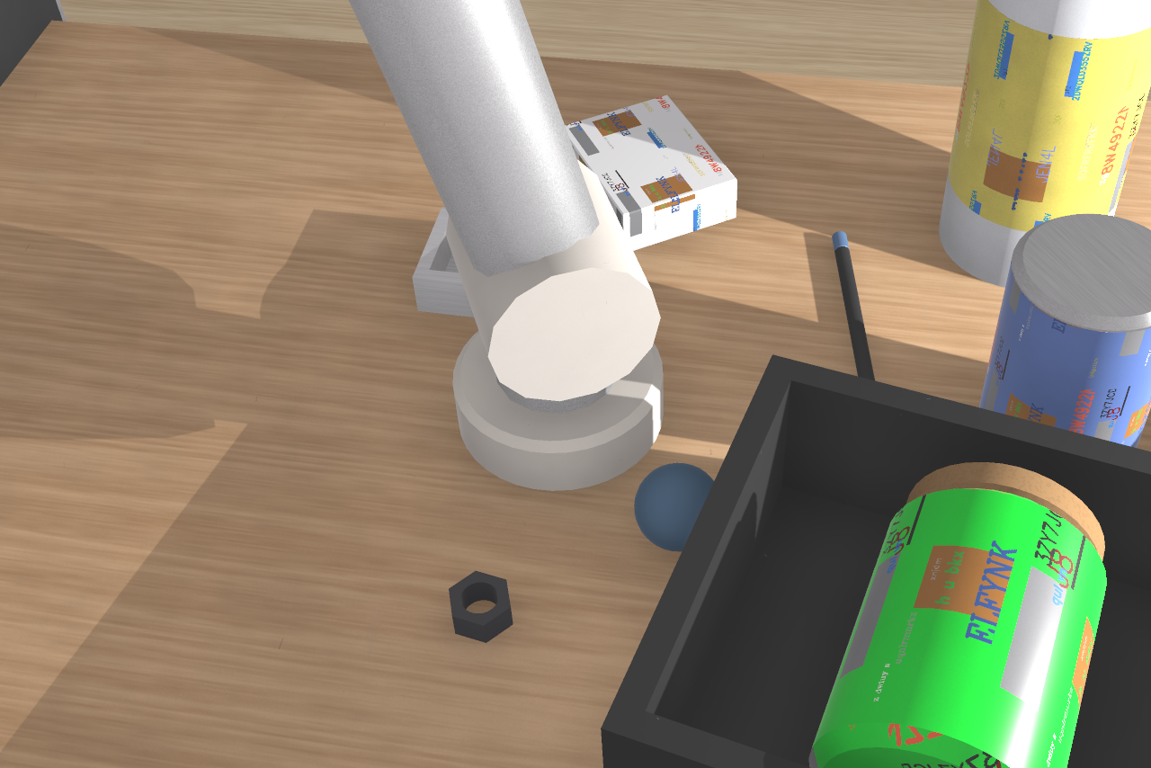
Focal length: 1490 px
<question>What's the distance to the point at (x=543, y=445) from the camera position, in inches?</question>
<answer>26.8</answer>
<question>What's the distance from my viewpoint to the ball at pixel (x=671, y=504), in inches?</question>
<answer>25.6</answer>
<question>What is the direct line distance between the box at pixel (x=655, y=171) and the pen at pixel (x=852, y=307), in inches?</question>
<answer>5.4</answer>
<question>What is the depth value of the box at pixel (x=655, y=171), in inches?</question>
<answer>32.4</answer>
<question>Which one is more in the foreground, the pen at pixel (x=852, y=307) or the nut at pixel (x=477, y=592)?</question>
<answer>nut</answer>
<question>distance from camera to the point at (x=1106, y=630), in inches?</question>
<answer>25.0</answer>
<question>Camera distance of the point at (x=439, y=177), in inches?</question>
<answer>23.5</answer>
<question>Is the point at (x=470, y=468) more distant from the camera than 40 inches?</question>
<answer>No.</answer>
